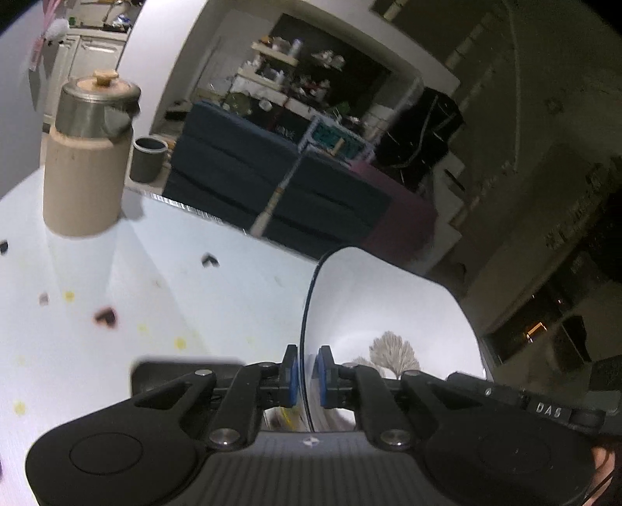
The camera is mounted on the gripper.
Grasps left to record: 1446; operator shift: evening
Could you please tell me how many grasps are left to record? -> There are 1446 grasps left to record.
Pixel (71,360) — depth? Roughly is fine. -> I'd estimate 0.2 meters.
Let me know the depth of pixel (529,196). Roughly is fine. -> Close to 2.0 meters.
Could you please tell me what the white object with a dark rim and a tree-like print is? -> It is a white plate with rounded corners.
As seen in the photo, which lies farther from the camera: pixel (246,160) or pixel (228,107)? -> Pixel (228,107) is further away.
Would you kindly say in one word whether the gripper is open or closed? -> Closed
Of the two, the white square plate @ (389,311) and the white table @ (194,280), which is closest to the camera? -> The white square plate is in front.
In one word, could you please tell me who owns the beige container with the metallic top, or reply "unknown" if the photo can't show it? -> Unknown
